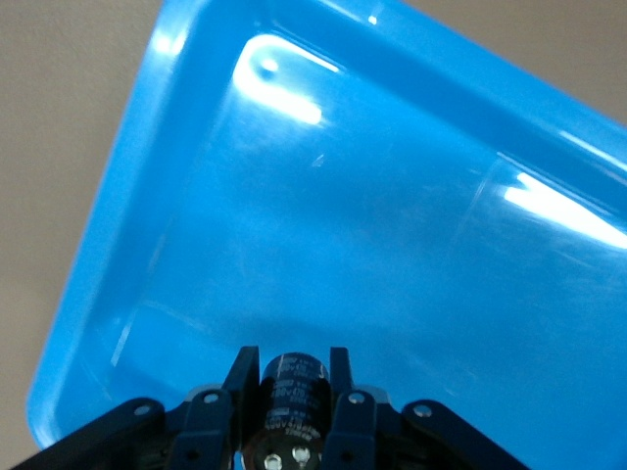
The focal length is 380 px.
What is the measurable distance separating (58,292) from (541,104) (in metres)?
0.238

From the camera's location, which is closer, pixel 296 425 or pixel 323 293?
pixel 296 425

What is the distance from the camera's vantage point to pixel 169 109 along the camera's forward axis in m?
0.147

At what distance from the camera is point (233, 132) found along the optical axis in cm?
17.1

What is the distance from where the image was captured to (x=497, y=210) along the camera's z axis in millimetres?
174

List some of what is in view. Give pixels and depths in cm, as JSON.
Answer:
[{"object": "blue tray", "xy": [392, 216], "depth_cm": 17.8}, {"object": "capacitor", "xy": [292, 393], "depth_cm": 13.1}]

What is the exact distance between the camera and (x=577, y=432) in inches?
8.05

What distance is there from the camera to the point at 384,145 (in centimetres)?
16.9

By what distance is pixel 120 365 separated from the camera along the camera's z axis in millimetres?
206

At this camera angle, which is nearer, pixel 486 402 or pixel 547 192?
pixel 547 192

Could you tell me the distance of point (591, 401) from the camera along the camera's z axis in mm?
199

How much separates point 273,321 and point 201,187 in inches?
2.99

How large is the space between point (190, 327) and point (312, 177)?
0.332ft

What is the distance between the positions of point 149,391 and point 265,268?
101mm

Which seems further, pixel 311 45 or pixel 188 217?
pixel 188 217

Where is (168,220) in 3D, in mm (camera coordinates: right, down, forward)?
(-71, -9, 181)

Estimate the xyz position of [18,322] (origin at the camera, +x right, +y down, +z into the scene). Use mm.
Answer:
(-162, 45, 204)

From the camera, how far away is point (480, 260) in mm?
181
